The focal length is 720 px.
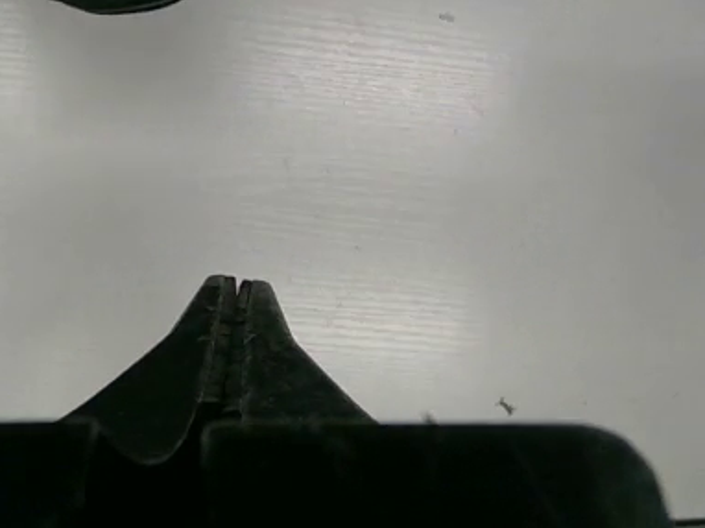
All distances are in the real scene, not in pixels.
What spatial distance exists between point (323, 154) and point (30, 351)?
0.533ft

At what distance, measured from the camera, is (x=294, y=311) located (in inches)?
13.96

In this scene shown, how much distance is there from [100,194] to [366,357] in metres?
0.155

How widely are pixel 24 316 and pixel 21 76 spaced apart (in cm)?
10.4

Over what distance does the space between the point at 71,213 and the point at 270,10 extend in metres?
0.129

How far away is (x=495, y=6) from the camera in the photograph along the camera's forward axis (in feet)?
1.199

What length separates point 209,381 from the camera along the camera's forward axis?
0.297 feet

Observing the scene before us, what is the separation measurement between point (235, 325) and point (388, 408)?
283mm

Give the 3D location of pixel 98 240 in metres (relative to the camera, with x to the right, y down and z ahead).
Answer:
(-0.113, -0.010, 0.312)

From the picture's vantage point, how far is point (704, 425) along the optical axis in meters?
0.469

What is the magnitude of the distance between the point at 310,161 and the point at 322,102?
2.9 centimetres

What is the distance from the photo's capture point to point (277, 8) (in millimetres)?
324

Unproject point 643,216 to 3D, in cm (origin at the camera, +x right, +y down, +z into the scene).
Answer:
(16.1, -2.7, 42.4)

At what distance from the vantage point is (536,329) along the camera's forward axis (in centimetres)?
41.0

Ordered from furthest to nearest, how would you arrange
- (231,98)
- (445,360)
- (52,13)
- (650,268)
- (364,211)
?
(650,268), (445,360), (364,211), (231,98), (52,13)

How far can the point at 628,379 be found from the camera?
44.1 cm

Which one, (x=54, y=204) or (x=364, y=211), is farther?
(x=364, y=211)

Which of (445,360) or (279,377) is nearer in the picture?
(279,377)

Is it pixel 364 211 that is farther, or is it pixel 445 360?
pixel 445 360

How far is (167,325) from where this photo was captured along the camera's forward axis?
1.088 ft

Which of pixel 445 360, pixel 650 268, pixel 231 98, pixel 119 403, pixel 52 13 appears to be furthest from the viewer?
pixel 650 268

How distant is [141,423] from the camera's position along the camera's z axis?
75 millimetres

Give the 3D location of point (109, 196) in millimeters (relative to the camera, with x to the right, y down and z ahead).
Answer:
(-108, -30, 311)
